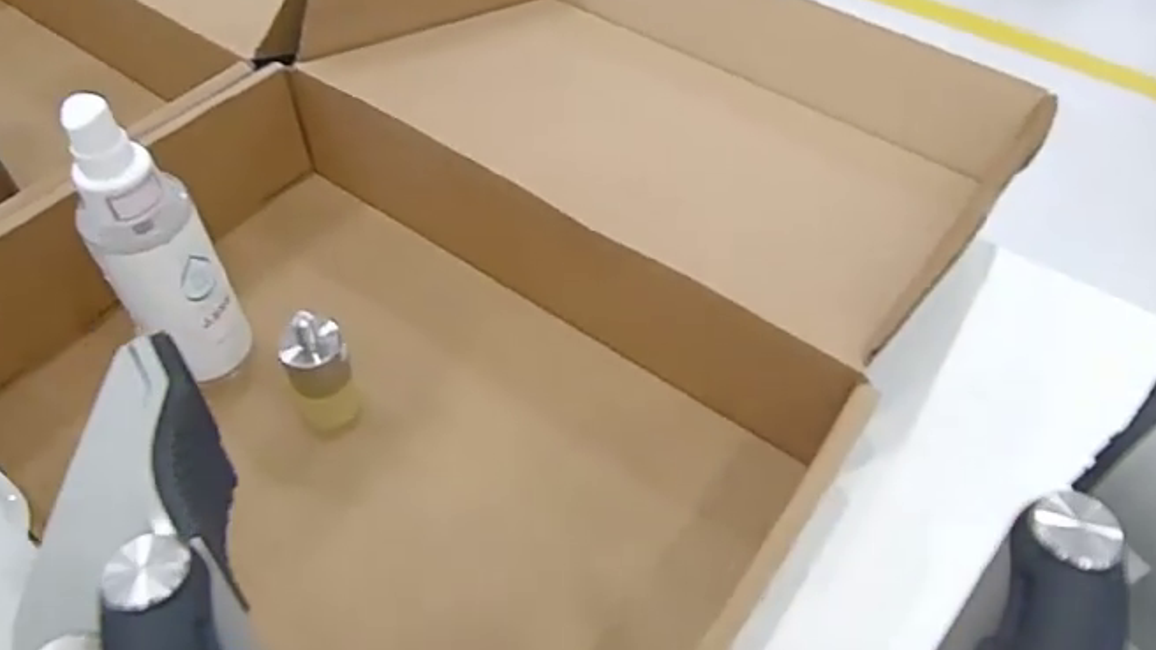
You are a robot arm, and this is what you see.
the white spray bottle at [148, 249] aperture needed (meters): 0.041
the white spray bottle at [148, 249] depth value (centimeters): 30.7
